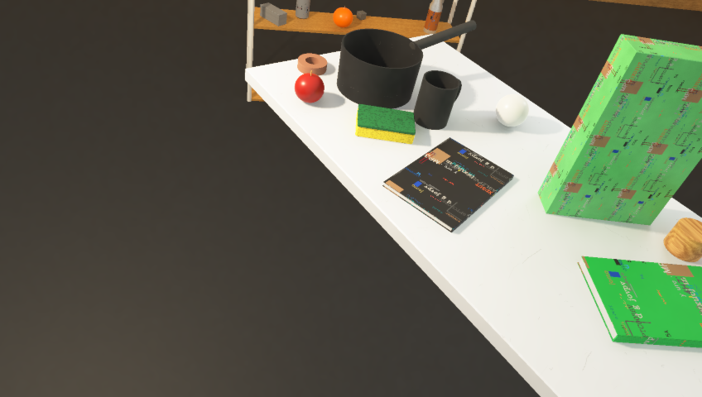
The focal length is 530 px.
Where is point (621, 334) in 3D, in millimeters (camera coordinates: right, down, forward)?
(371, 187, 726)

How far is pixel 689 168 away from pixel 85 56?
7.344ft

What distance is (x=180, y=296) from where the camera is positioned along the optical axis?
4.712ft

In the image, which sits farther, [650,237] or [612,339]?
[650,237]

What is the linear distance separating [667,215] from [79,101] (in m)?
1.954

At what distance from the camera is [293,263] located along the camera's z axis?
62.32 inches

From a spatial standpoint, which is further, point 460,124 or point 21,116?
point 21,116

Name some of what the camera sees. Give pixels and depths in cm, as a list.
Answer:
- ball (512,110): 106.7 cm
- book (449,183): 92.5 cm
- sponge (385,124): 99.6 cm

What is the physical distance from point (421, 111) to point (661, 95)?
0.419m

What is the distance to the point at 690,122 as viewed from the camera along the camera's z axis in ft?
2.599

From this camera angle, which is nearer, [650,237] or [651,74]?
[651,74]

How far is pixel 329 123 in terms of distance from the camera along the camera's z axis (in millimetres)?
1019

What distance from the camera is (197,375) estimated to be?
1.279 meters

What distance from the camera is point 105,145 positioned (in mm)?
1840

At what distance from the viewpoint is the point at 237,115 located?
2095 millimetres

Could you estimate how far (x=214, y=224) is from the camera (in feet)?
5.410

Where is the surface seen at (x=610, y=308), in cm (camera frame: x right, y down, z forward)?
(37.3, 15.8, 75.9)

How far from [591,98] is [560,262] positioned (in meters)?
0.260
